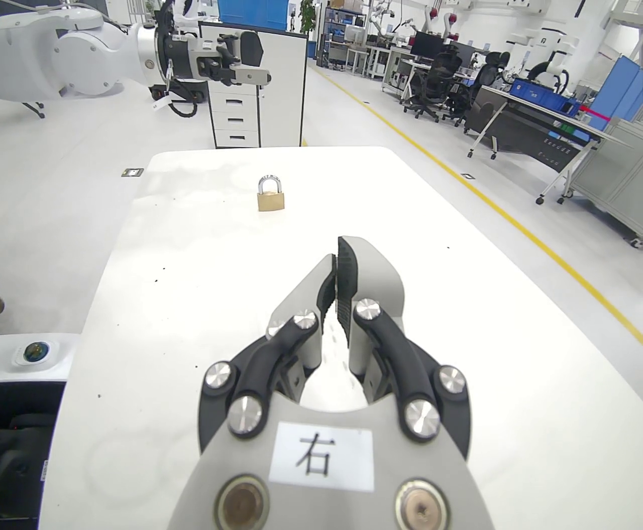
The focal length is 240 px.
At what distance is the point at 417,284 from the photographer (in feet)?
1.064

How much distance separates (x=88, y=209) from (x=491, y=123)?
12.800 feet

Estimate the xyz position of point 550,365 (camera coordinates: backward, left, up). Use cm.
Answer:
(-25.6, -25.4, -12.7)

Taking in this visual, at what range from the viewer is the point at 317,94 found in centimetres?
384.9

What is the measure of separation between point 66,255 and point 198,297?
147.8 cm

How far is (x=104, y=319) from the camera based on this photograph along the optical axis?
25.2cm

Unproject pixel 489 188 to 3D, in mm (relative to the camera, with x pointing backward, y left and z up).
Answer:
(-2305, -1597, 631)

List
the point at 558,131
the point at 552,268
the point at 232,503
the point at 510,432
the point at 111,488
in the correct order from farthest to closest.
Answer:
the point at 558,131
the point at 552,268
the point at 510,432
the point at 111,488
the point at 232,503

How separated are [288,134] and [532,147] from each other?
2.578 metres

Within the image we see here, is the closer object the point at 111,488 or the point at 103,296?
the point at 111,488

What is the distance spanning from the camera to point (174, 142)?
7.143 feet

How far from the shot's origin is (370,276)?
0.325 feet

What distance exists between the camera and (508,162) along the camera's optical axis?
9.372ft

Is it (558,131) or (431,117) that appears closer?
(558,131)

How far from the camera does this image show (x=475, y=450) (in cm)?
19.5

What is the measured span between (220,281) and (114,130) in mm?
3123

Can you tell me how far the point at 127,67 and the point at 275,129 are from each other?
5.558 feet

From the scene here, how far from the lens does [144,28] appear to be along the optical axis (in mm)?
297

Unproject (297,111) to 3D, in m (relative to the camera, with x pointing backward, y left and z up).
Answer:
(-1.812, 0.203, 1.085)

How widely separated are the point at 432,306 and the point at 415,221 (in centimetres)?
18.3

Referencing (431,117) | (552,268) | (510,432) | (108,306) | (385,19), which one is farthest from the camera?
(385,19)

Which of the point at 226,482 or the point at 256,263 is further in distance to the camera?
the point at 256,263

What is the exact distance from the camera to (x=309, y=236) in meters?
0.375
